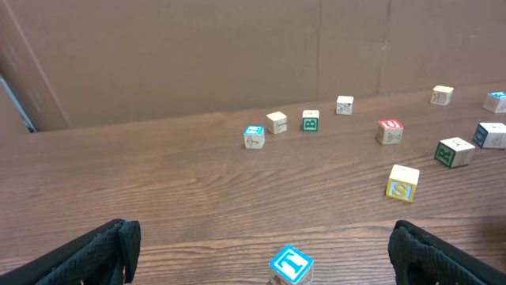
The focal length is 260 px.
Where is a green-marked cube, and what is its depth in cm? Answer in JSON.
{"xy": [310, 114], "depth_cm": 49.4}
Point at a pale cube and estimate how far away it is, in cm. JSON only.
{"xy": [454, 150], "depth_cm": 35.3}
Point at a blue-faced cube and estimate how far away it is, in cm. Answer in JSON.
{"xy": [290, 265], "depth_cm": 22.8}
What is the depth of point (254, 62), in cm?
58.7
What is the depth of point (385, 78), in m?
0.605
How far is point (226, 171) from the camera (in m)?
0.414
